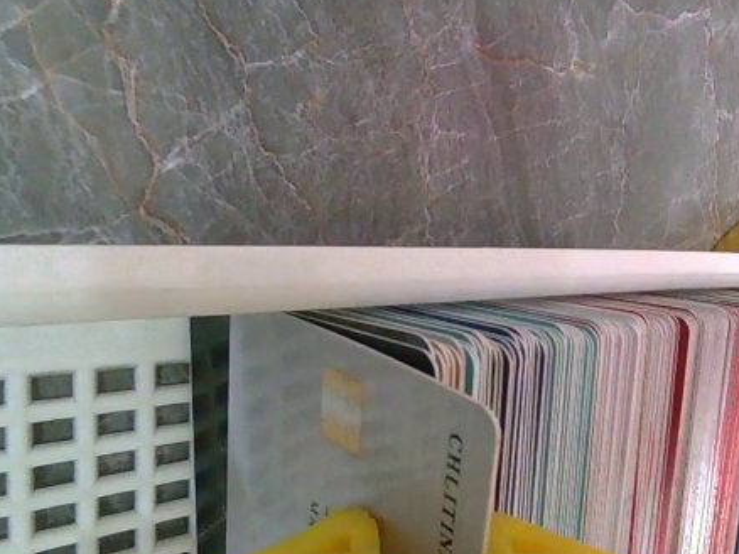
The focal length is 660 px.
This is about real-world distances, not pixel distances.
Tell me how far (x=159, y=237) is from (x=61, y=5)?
0.038 meters

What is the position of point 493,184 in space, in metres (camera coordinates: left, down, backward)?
(-0.030, -0.022, -0.157)

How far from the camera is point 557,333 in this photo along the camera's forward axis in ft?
0.315

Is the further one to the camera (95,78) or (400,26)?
(400,26)

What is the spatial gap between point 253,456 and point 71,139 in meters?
0.058

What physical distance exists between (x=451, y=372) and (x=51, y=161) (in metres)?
0.071

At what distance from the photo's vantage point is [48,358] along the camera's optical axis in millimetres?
109

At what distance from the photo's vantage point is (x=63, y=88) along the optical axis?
0.107 metres

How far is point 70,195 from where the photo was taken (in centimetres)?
11.0

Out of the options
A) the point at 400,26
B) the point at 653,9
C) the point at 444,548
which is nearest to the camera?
the point at 444,548

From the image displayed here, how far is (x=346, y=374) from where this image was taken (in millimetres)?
88

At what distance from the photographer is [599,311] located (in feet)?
0.363

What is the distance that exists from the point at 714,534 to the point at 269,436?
0.317 feet

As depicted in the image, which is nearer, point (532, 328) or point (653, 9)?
point (532, 328)

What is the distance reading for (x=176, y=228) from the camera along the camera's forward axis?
0.119 metres

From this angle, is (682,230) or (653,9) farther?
(682,230)

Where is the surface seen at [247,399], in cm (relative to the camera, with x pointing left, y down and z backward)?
(2.0, 2.0, -11.1)

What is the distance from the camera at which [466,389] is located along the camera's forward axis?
8.5 centimetres

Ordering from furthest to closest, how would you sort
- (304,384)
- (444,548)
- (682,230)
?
(682,230) > (304,384) > (444,548)

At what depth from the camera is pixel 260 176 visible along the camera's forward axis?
0.413ft

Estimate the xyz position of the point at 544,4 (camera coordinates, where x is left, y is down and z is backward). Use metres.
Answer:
(-0.042, -0.065, -0.156)

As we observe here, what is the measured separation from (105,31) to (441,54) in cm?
6.7

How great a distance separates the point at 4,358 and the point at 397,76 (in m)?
0.088
